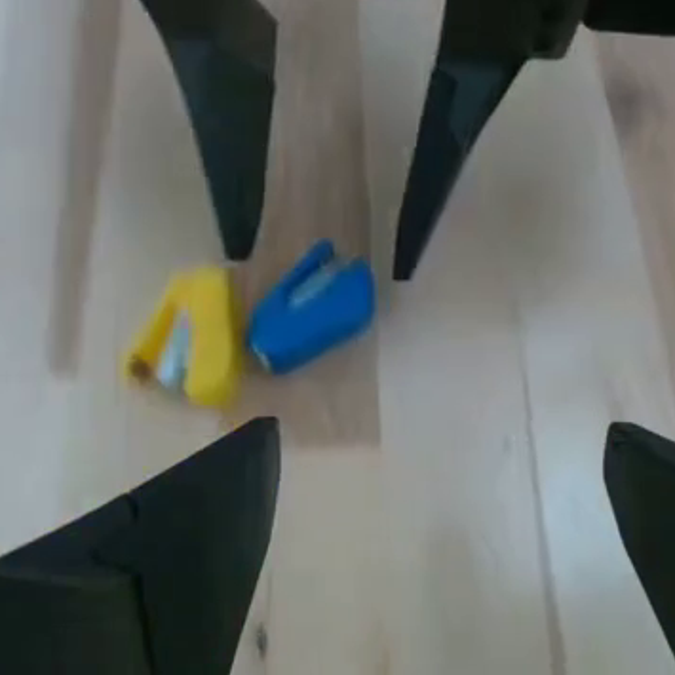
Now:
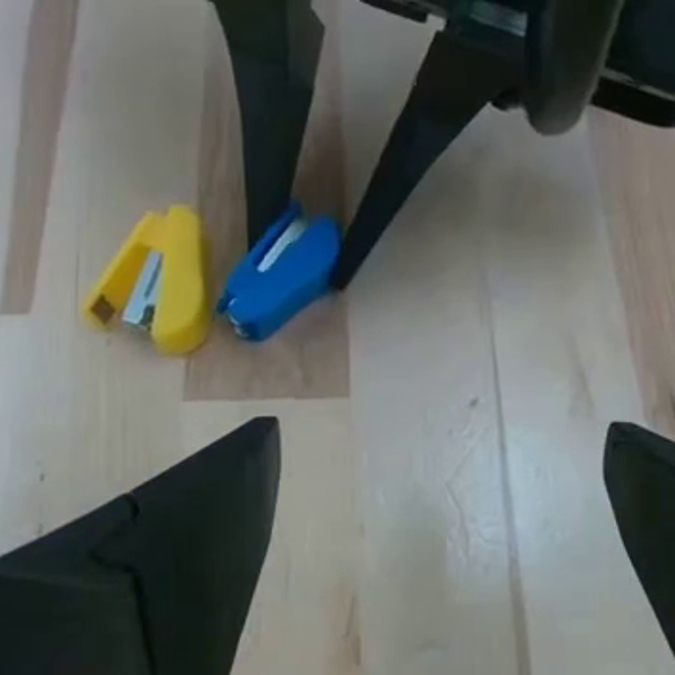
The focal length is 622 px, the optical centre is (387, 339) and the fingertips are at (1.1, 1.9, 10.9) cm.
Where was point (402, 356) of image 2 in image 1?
[432, 397]
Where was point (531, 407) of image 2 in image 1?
[565, 443]
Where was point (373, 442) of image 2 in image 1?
[406, 485]
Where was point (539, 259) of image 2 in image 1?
[571, 287]
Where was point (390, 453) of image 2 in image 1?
[423, 496]
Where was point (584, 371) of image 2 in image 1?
[620, 401]
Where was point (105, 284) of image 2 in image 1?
[141, 344]
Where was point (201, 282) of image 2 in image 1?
[231, 340]
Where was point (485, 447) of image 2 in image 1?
[520, 490]
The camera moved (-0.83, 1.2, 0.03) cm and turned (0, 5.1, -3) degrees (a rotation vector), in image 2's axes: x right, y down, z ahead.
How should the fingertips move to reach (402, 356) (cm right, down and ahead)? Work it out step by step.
In image 1: (432, 397)
Lens distortion: small
Without the rotation = (432, 397) rotated by (0, -5.1, 3) degrees = (373, 398)
Disparity in y = 398 - 356 = 42 px
Pixels from centre = 398 - 339 = 59 px
Depth = (focal length * move down - pixels from centre * move ahead) / disparity = (622 * 1.2 - 59 * 0.03) / 42 = (746.4 - 1.77) / 42 = 744.63 / 42 = 17.7 cm
Right of the camera = (x - centre x) * depth / focal length = (402 - 387) * 17.7 / 622 = 0.4 cm
Down from the camera = (y - centre y) * depth / focal length = (356 - 339) * 17.7 / 622 = 0.5 cm
Offset = (right, down, depth) - fingertips = (0.4, 0.5, 17.7) - (1.1, 1.9, 10.9) = (-0.7, -1.4, 6.8) cm
Between the fingers? no
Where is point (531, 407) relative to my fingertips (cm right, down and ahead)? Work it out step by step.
In image 1: (565, 443)
Lens distortion: small
Without the rotation = (565, 443) rotated by (0, -5.1, 3) degrees = (501, 448)
Disparity in y = 448 - 407 = 41 px
Pixels from centre = 448 - 339 = 109 px
Depth = (focal length * move down - pixels from centre * move ahead) / disparity = (622 * 1.2 - 109 * 0.03) / 41 = (746.4 - 3.27) / 41 = 743.13 / 41 = 18.1 cm
Right of the camera = (x - centre x) * depth / focal length = (531 - 387) * 18.1 / 622 = 4.2 cm
Down from the camera = (y - centre y) * depth / focal length = (407 - 339) * 18.1 / 622 = 2.0 cm
Offset = (right, down, depth) - fingertips = (4.2, 2.0, 18.1) - (1.1, 1.9, 10.9) = (3.1, 0.1, 7.2) cm
Between the fingers? no
